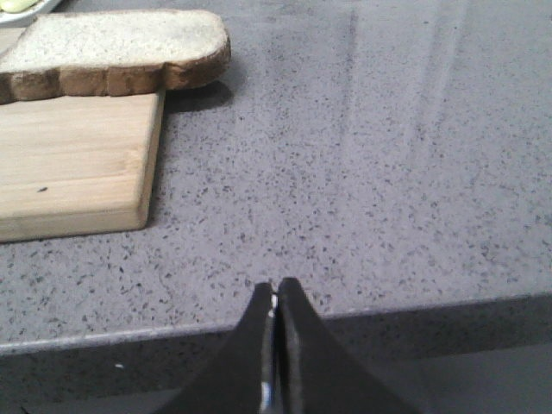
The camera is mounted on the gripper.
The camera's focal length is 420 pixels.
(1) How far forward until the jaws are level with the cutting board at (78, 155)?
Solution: 9.9 centimeters forward.
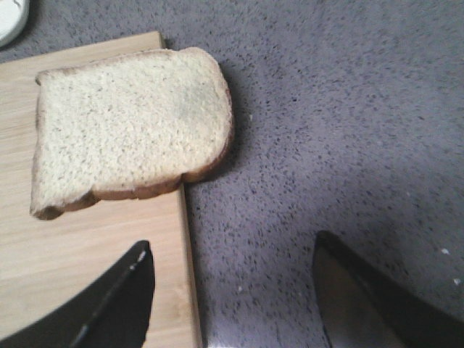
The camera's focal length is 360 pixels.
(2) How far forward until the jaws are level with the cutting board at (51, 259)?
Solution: 10.0 centimeters forward.
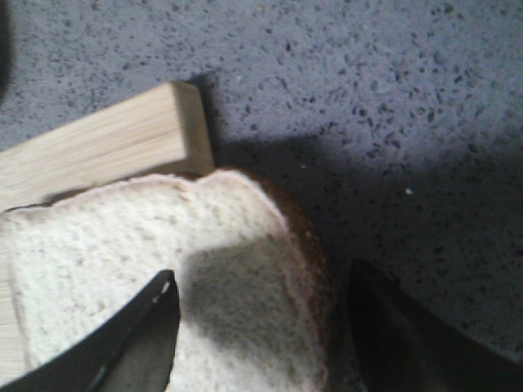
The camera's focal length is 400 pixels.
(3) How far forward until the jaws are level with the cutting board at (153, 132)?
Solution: 5.6 centimeters forward.
